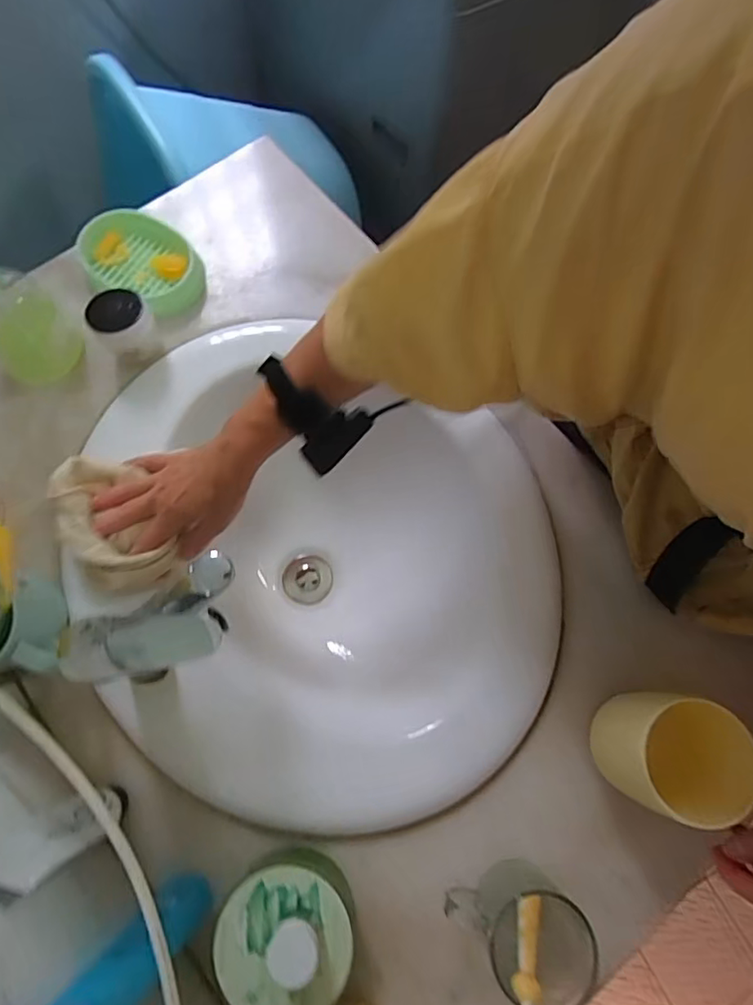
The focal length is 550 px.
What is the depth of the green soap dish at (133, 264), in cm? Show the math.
Edges: (79, 234), (206, 290)
Actual size ≈ 15.3 cm
Size in the image = √((206 - 79)² + (290 - 234)²) = 139 px
Distance = focal length · actual size / size in the image = 550 · 15.3 / 139 = 60.5 cm
